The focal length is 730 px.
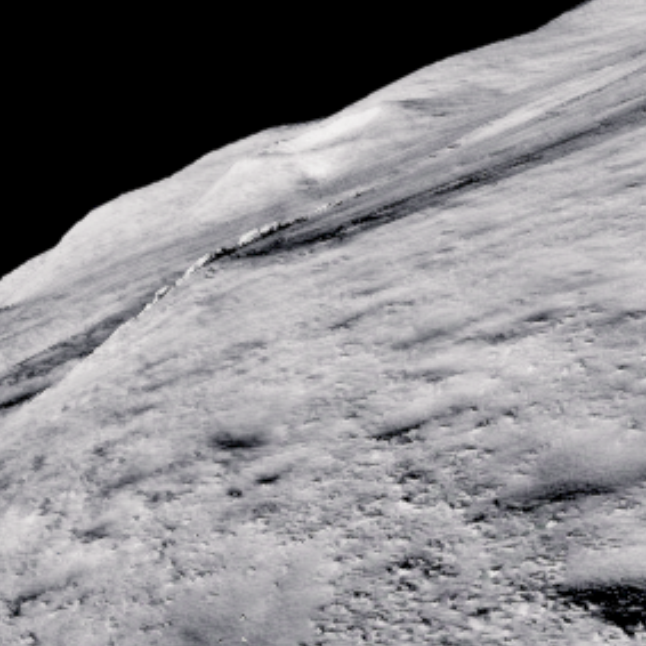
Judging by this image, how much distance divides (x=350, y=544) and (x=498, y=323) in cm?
379

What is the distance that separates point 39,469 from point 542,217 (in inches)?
353

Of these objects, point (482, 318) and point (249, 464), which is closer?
point (249, 464)

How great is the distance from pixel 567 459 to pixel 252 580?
2443 mm

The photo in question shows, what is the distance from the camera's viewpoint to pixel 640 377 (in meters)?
5.90

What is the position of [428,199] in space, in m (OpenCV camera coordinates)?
(2.27, -2.65, 17.19)

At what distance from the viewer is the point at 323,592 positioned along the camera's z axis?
4.83 meters

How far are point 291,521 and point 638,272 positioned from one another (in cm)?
450

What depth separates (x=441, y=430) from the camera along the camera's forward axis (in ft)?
21.3

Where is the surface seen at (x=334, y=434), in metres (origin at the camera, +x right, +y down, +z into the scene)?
(0.09, 1.18, 7.42)

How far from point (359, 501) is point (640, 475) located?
6.93 ft

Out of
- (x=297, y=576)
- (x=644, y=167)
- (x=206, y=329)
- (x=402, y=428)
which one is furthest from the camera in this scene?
(x=206, y=329)

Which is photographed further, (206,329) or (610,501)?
(206,329)

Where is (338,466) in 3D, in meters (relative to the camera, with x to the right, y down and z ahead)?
(0.13, 1.36, 6.67)

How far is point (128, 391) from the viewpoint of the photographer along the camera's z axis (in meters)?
13.9

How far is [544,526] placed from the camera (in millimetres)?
4549

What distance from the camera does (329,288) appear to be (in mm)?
13080

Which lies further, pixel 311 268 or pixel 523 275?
pixel 311 268

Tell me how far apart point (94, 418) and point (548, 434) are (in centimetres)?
981

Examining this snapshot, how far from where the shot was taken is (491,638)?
149 inches

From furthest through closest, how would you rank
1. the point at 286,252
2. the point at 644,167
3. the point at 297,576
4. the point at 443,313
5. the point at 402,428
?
the point at 286,252
the point at 644,167
the point at 443,313
the point at 402,428
the point at 297,576

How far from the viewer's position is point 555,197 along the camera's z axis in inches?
468

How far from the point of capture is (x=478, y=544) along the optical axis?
464 cm
